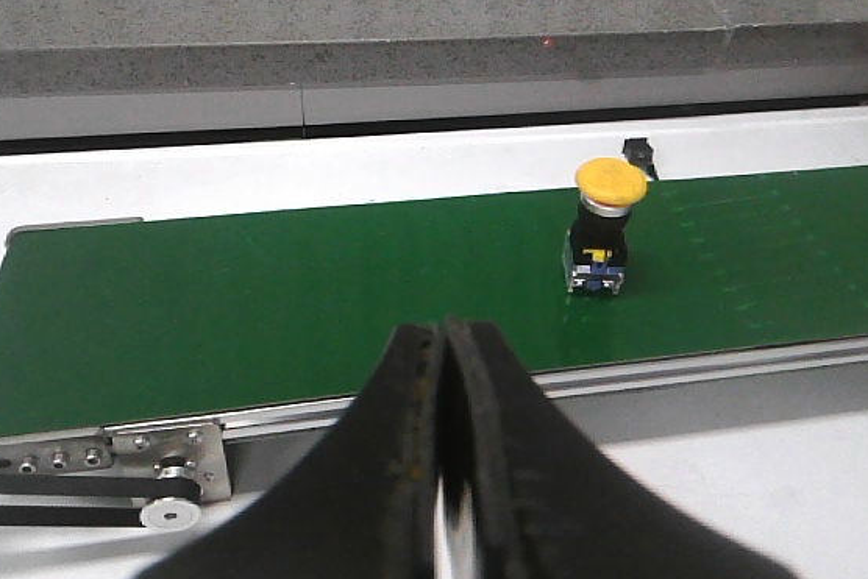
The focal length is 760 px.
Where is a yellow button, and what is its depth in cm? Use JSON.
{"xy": [611, 181], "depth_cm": 41.5}
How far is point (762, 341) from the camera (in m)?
0.42
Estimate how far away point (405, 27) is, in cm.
64.3
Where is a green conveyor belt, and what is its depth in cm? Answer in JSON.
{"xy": [149, 319], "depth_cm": 41.7}
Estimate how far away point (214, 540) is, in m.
0.06
